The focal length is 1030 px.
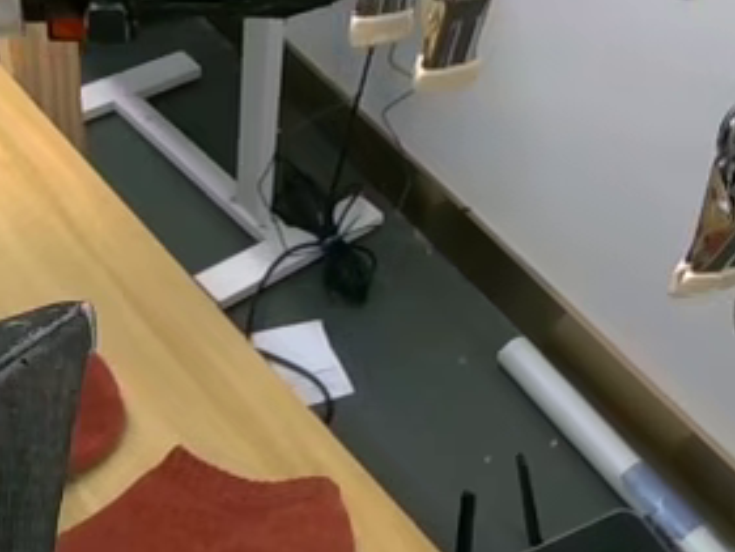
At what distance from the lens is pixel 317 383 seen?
1.28m

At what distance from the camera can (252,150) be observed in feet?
4.47

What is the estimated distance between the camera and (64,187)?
20.36 inches

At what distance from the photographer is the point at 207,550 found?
0.37 meters

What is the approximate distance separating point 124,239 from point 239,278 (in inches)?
35.16

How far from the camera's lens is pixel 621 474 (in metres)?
1.19

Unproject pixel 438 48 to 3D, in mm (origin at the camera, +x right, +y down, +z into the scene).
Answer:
(22, -72, 323)

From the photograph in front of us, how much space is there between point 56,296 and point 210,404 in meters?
0.09

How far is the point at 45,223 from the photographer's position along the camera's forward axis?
0.50m

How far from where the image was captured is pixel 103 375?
0.42 meters

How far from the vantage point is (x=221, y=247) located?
144.7 cm

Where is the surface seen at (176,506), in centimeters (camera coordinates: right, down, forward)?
(-7.1, 8.6, 38.5)

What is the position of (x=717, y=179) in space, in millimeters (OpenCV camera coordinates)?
(82, -23, 242)

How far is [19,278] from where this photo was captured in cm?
46.8

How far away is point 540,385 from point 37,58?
2.755 ft

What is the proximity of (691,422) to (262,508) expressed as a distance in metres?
0.90
